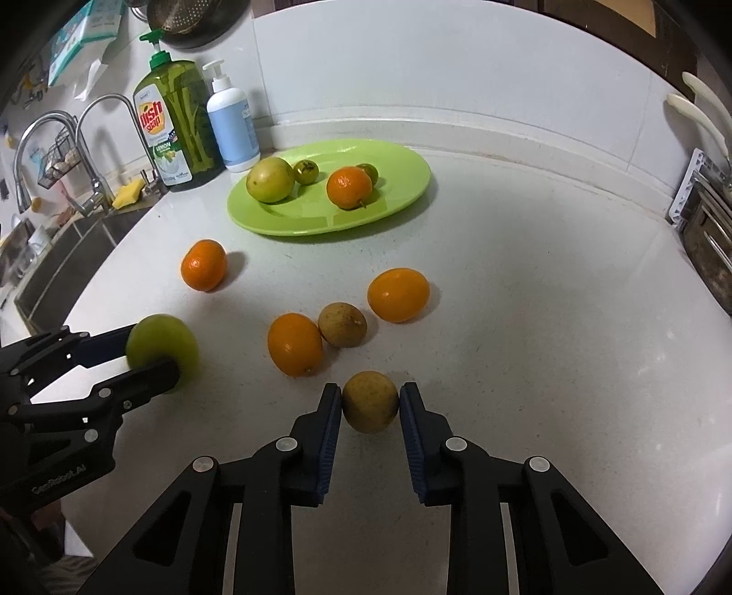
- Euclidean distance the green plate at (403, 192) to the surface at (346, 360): 0.17 meters
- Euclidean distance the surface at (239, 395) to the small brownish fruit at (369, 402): 0.09 meters
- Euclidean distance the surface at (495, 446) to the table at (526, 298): 0.11 meters
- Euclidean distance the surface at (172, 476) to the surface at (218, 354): 0.09 meters
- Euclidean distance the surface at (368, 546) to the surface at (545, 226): 0.30 meters
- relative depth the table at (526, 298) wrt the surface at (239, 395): 0.03 meters
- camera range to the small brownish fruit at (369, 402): 0.11 meters
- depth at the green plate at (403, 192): 0.24 meters
